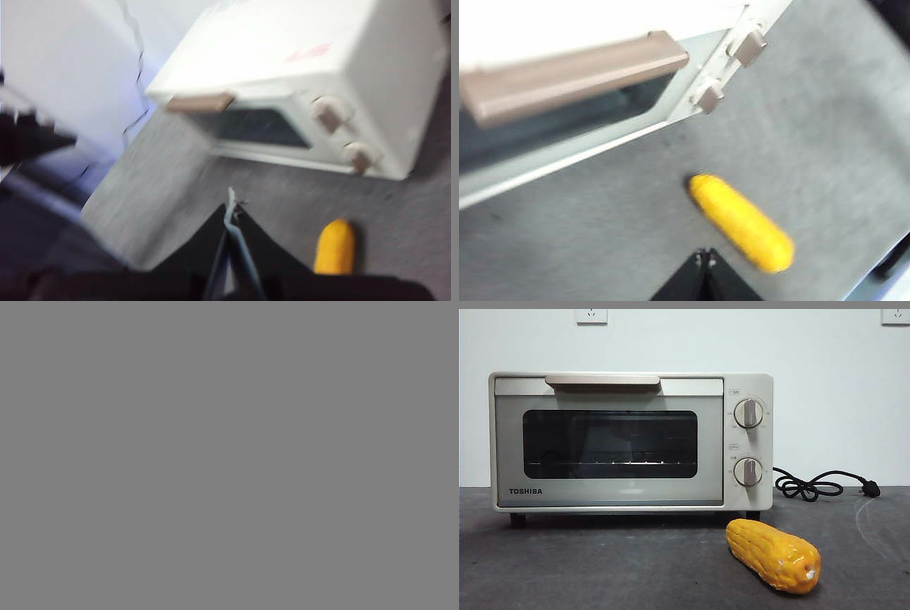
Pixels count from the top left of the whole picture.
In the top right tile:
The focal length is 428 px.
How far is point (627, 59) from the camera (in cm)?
24.6
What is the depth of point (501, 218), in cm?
36.5
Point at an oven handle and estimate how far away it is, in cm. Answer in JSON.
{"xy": [566, 78], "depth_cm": 22.0}
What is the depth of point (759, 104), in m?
0.587
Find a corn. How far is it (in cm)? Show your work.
Pixel: (740, 223)
Endpoints: (690, 178), (789, 266)
Size in pixels = √((789 - 690)² + (266 - 178)²) = 132 px
Real size ≈ 13.9 cm
Depth = focal length × real size / size in pixels = 428 × 13.9 / 132 = 45.1 cm
